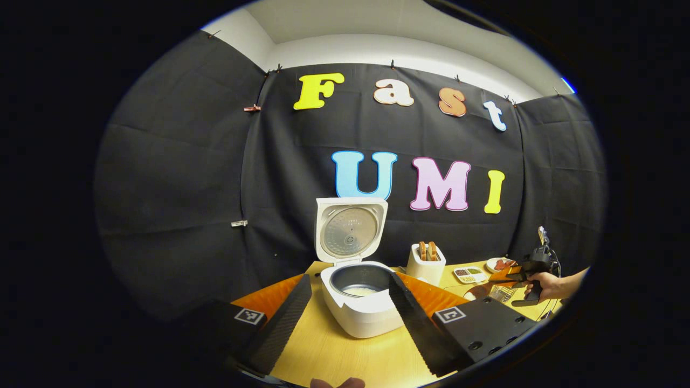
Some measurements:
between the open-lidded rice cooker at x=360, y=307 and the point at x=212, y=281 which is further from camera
The point at x=212, y=281
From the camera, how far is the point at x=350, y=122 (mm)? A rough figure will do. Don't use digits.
Eight hundred twenty-one millimetres
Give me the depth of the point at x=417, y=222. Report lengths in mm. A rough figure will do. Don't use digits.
Eight hundred thirty-one millimetres
